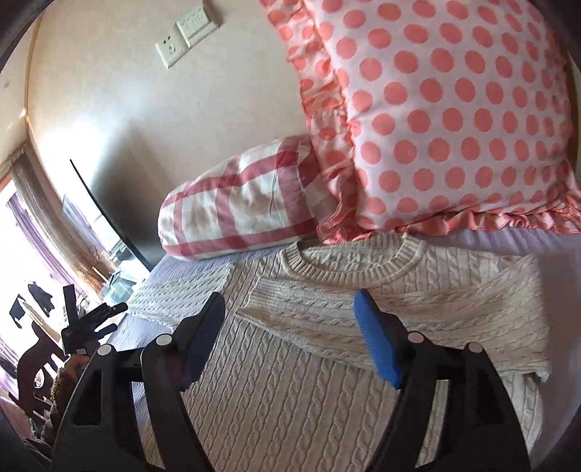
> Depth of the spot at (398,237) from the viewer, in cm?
Roughly 28.5 cm.
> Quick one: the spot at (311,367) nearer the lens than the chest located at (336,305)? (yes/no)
Yes.
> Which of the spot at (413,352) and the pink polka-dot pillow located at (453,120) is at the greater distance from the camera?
The pink polka-dot pillow located at (453,120) is the more distant one.
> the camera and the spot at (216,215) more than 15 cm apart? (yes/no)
Yes.
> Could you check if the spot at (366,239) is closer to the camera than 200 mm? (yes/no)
No.
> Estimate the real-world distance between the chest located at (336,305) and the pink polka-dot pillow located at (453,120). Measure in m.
0.263 m
